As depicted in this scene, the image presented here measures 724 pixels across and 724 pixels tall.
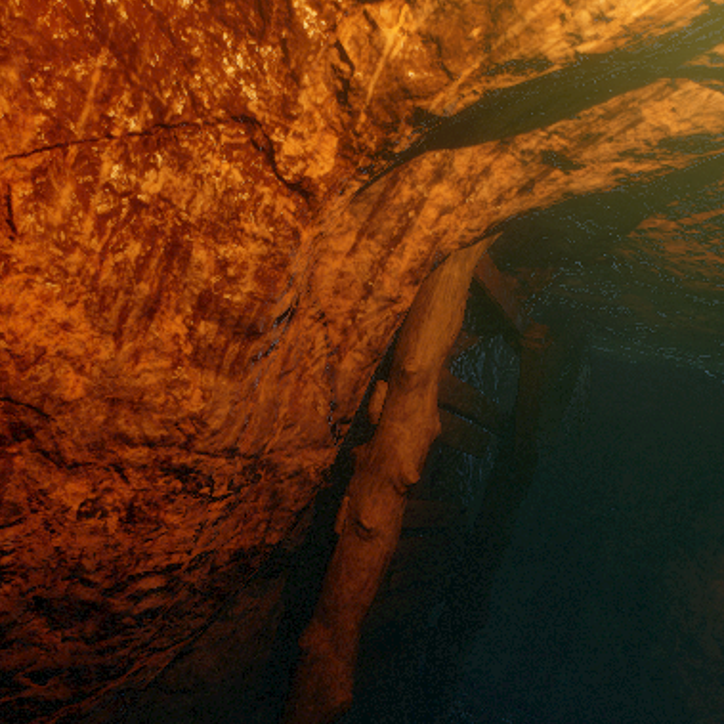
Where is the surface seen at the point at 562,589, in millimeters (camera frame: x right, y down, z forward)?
(2503, 2907, 7796)

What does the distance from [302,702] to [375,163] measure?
9.53ft

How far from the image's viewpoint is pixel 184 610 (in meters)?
3.28

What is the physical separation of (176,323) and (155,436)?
52cm

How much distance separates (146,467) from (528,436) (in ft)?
13.3

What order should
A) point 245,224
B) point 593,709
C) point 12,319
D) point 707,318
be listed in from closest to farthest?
point 12,319, point 245,224, point 707,318, point 593,709

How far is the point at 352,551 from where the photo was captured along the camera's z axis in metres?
3.44

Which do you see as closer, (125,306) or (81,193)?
(81,193)

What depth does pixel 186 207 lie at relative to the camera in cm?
247

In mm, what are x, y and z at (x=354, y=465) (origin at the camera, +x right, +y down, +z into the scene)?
(-59, 629, 3635)

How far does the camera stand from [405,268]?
136 inches

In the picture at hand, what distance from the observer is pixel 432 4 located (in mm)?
2277

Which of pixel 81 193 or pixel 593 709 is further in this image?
pixel 593 709

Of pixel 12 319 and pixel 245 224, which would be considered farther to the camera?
pixel 245 224

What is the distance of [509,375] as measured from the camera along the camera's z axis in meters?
7.50

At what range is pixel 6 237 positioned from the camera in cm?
197

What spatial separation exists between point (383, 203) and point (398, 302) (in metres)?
0.54

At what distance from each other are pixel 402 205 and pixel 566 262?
231 cm

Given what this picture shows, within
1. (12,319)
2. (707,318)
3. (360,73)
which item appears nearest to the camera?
(12,319)

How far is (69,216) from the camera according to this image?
215 cm

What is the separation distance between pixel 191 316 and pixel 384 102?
1137mm

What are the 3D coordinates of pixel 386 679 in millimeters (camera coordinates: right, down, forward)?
(221, 2950, 5437)

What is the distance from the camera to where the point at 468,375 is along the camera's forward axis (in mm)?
6874
